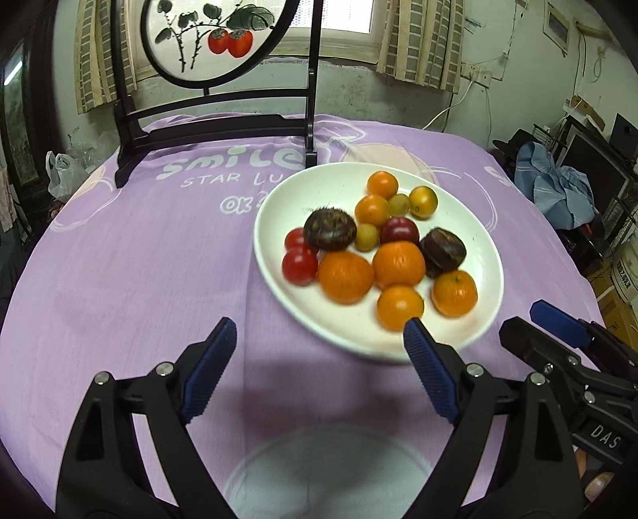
Can you tell how much farther the camera is from the point at [365, 157] than from the point at [428, 285]? Use centimeters. Tell me briefly.
Around 14.6 centimetres deeper.
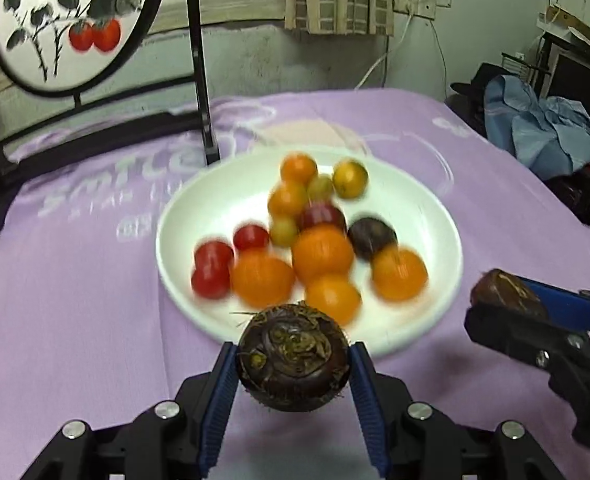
Can you tell how much farther the camera is from the point at [441, 319] than from the point at [93, 352]? Use centimeters. Tell me briefly.
Around 3.1 centimetres deeper.
